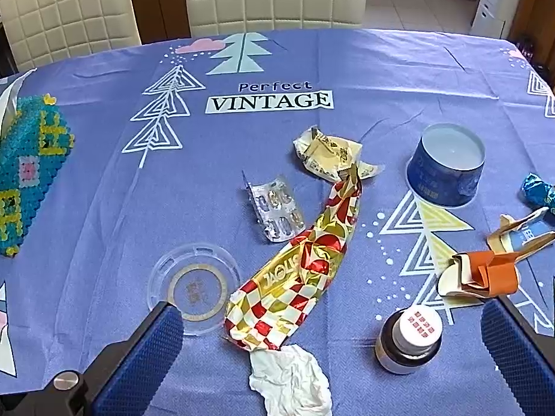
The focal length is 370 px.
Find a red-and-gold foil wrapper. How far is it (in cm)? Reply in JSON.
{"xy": [267, 309], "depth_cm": 28.9}
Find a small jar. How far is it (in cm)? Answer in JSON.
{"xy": [410, 339], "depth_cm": 22.2}
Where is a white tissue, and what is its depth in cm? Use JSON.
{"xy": [287, 377], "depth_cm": 25.0}
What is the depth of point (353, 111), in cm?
46.6
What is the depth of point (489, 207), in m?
0.38
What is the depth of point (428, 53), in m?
0.57
